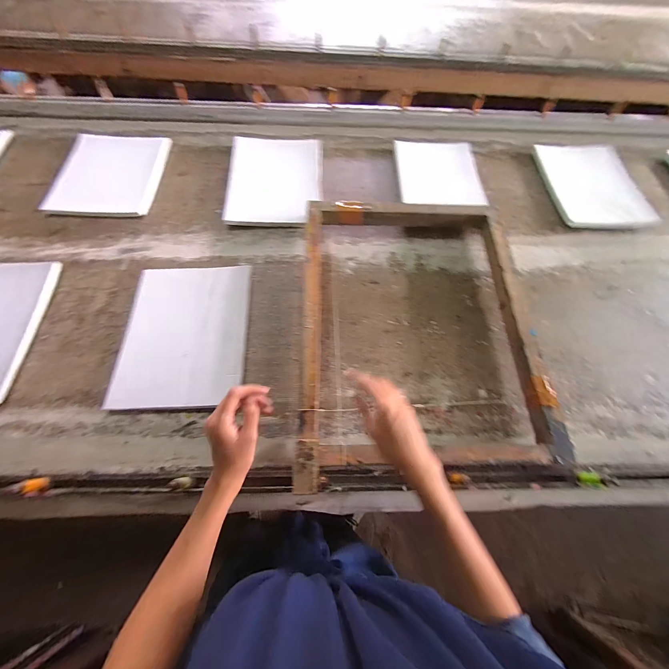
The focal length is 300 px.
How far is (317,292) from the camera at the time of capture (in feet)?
1.80

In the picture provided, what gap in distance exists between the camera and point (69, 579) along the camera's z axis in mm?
1102

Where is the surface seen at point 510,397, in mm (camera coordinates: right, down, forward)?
(303, 108, 516)

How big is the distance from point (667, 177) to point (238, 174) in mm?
1053

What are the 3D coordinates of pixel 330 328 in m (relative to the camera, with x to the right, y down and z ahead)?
(-0.008, -0.011, 0.547)

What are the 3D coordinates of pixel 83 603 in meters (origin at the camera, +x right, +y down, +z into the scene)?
(-0.904, 0.968, 1.076)

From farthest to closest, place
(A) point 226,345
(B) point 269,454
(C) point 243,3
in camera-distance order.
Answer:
(C) point 243,3
(A) point 226,345
(B) point 269,454

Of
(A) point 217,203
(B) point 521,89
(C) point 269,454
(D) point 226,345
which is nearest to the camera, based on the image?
(C) point 269,454

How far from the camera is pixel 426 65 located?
101.9 centimetres

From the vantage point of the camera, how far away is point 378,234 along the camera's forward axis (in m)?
0.65

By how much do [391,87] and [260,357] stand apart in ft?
3.69

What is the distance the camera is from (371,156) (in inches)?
29.58

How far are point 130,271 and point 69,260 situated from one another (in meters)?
0.12

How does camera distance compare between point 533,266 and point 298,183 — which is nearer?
point 533,266

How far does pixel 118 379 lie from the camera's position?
0.49m

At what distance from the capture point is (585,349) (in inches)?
22.01

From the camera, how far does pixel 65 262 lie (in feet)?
1.93

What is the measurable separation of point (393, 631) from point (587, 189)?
92.6 centimetres

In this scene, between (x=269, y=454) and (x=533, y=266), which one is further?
(x=533, y=266)

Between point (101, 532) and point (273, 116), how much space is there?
1626 mm

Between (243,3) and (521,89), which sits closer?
(521,89)

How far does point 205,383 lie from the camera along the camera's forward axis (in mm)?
498

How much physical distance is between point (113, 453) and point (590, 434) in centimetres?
76.8
